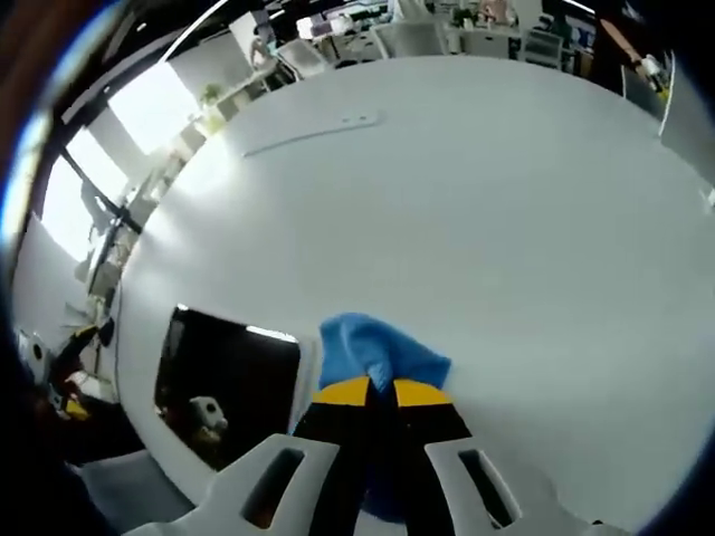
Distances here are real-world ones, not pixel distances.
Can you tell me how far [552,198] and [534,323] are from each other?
0.453 ft

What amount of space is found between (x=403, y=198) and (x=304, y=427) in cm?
20.8

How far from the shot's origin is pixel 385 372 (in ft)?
0.353

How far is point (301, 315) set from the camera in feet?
0.625

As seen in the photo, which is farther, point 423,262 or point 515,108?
point 515,108

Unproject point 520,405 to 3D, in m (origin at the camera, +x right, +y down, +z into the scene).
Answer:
(0.101, 0.089, 0.115)

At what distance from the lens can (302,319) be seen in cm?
18.8

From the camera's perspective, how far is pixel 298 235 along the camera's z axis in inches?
9.29

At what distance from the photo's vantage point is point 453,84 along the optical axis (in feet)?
1.148

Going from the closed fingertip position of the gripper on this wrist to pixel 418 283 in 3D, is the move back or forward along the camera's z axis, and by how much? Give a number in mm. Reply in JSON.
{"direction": "forward", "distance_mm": 50}

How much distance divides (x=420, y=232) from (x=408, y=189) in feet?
0.189

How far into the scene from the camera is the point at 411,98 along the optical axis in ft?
1.115

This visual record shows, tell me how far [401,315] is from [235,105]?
4384mm

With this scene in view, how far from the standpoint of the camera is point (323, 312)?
7.34 inches

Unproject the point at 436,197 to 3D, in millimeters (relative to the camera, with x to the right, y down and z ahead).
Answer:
(65, -74, 212)

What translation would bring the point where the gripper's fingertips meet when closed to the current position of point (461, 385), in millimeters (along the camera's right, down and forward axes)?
(51, 19, 7)

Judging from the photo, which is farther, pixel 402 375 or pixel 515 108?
pixel 515 108

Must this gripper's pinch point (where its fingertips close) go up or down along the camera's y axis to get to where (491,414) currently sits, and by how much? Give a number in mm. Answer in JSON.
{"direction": "down", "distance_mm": 37}

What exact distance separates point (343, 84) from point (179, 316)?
65.8 cm

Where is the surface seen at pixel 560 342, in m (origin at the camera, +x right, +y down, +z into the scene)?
(0.140, 0.050, 0.124)

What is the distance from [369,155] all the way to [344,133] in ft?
0.312

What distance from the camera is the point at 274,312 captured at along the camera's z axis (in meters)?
0.199

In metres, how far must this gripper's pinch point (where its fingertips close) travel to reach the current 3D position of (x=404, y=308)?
0.054

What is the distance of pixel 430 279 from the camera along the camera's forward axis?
176 millimetres

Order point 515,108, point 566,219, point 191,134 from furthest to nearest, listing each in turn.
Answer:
point 191,134
point 515,108
point 566,219

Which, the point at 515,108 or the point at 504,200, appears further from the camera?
the point at 515,108

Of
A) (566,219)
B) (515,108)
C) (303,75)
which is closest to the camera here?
(566,219)
